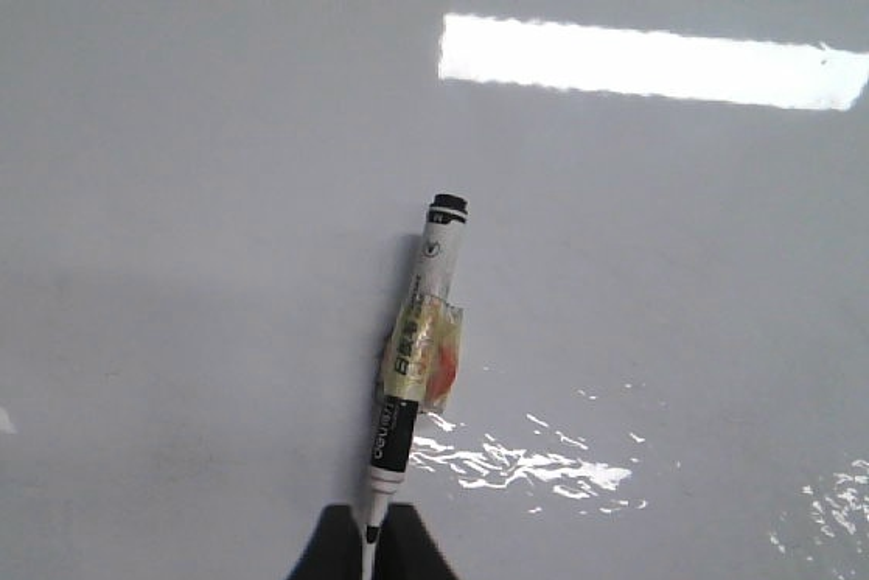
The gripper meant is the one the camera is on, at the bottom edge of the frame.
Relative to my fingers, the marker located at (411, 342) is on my right.
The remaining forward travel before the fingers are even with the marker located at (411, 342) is 17.3 cm.
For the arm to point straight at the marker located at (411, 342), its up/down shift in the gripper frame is 3.0 cm down.
